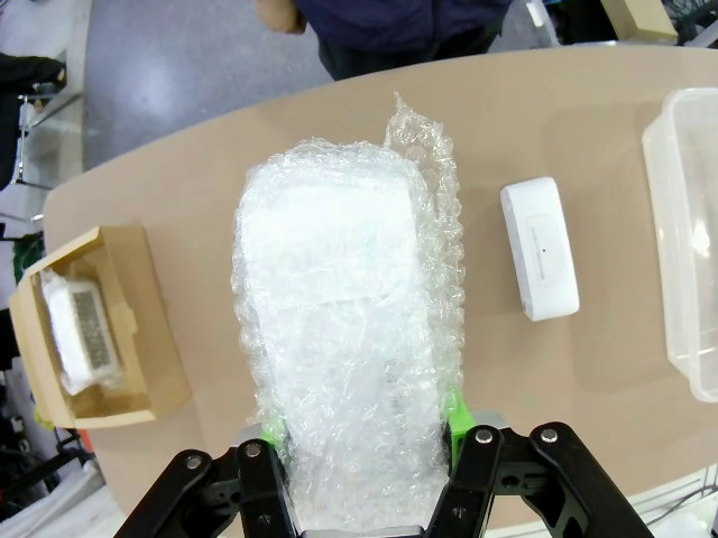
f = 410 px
camera-nearest of pixel [377, 36] and pixel [119, 101]: pixel [377, 36]
pixel [45, 145] vs pixel [375, 313] depth delta (cm): 149
pixel [210, 399] depth (cm): 51
pixel [210, 399] to pixel [649, 116] dist (cm): 67
Euclidean pixel [119, 101]–pixel [45, 145] (cm): 59
range to pixel [659, 482] (cm): 41
